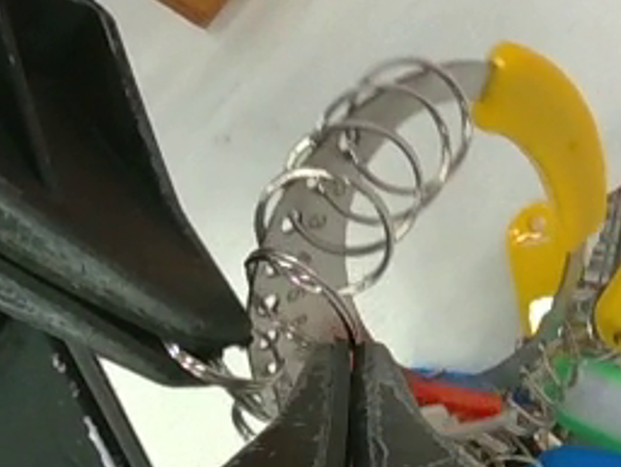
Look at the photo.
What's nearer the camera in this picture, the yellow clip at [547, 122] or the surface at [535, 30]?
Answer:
the yellow clip at [547, 122]
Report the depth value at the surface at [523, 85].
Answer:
16.4 centimetres
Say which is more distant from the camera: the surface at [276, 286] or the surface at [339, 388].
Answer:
the surface at [276, 286]
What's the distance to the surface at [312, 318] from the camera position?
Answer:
15.3 centimetres
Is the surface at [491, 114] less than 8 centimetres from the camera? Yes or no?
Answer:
no
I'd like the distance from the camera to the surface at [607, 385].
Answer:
26.4 centimetres
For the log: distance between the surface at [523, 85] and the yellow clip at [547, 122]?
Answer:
1.2 centimetres
